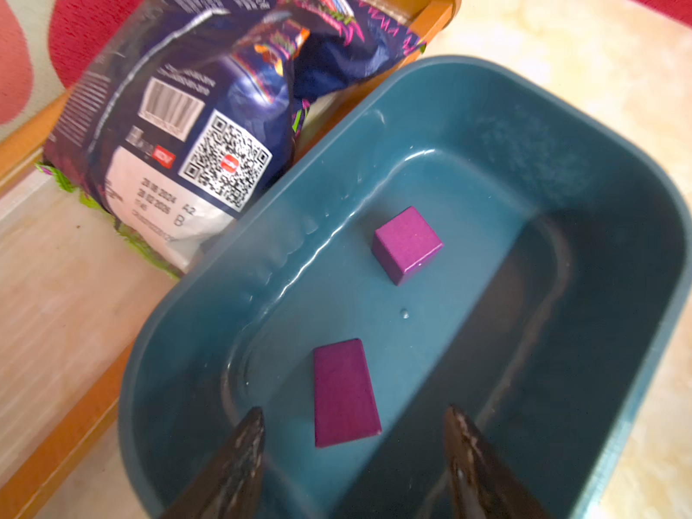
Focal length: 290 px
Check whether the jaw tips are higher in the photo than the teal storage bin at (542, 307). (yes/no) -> No
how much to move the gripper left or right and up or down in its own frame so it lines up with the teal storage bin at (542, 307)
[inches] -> 4.7 to the right / 0.8 down
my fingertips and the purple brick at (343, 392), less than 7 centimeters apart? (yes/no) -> Yes
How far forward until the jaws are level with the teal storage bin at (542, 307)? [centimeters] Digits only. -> 8.4
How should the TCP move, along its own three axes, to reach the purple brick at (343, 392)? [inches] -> 0.1 to the left / 1.3 down / 1.4 forward
